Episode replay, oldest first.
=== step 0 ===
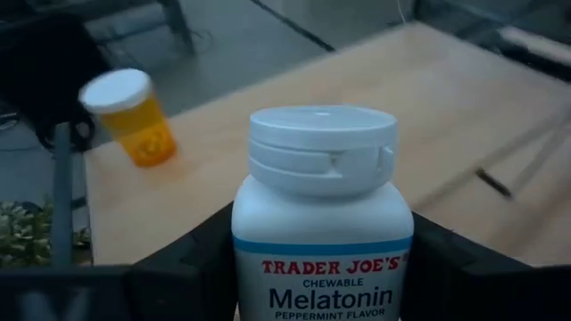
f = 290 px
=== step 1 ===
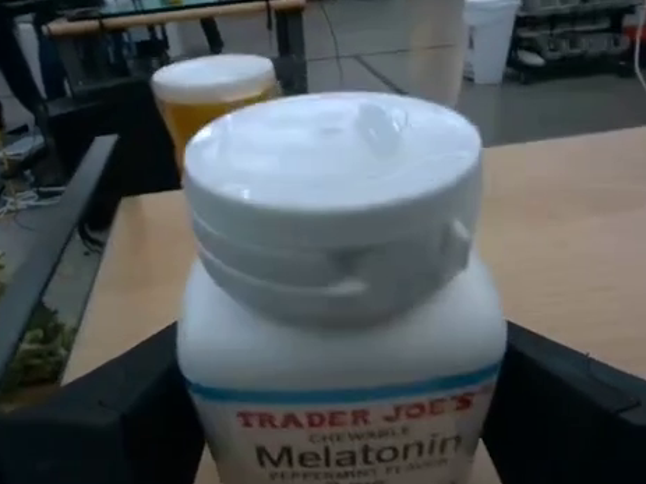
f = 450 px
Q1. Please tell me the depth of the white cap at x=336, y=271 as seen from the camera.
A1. Approx. 6.0 centimetres

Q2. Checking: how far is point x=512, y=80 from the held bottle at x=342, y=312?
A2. Approx. 386.0 centimetres

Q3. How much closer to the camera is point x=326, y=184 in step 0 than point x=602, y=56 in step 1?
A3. 322.3 centimetres

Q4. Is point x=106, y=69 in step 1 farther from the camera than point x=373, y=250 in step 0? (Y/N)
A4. Y

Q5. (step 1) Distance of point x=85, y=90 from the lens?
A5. Approx. 198.3 centimetres

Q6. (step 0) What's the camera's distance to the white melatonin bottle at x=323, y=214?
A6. Approx. 6.5 centimetres

